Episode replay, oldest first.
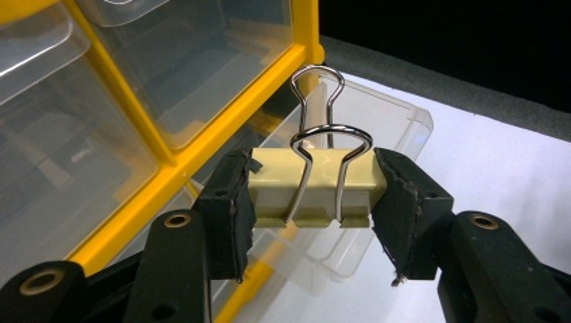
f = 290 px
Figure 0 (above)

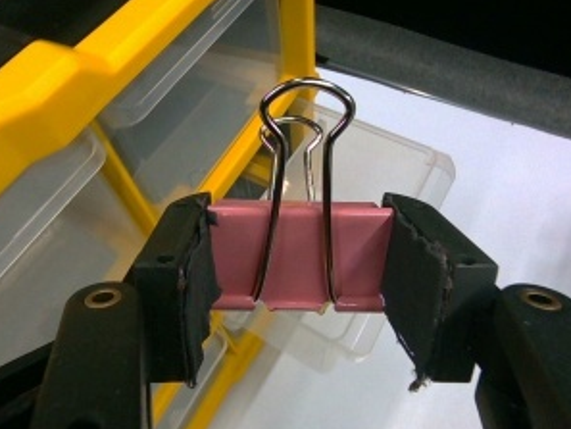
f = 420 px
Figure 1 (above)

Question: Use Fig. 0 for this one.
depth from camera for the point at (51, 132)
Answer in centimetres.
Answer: 10.1 cm

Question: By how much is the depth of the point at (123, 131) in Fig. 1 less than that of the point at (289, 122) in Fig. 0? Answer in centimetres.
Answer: 5.1 cm

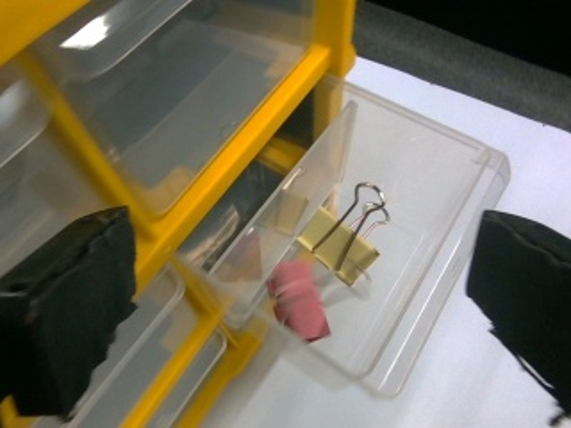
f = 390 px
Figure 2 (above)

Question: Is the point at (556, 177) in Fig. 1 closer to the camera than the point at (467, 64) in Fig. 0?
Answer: yep

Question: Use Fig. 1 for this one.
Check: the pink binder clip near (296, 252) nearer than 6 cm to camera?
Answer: nope

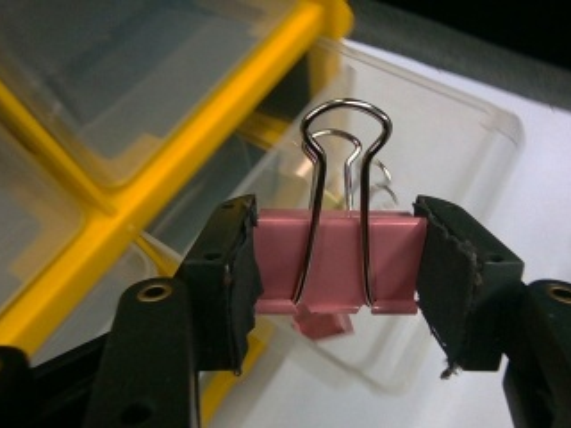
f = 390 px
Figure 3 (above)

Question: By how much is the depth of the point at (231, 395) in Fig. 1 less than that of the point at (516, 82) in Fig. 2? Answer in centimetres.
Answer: 84.2 cm

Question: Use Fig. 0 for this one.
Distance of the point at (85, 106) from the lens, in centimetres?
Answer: 10.6 cm

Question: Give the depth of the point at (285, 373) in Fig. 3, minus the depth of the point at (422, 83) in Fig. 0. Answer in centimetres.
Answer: -98.4 cm

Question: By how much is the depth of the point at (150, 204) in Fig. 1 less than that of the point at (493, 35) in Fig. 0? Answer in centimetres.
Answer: 88.7 cm

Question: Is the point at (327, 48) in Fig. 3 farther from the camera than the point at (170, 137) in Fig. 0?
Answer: yep

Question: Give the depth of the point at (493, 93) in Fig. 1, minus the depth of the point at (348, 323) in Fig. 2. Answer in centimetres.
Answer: 92.5 cm

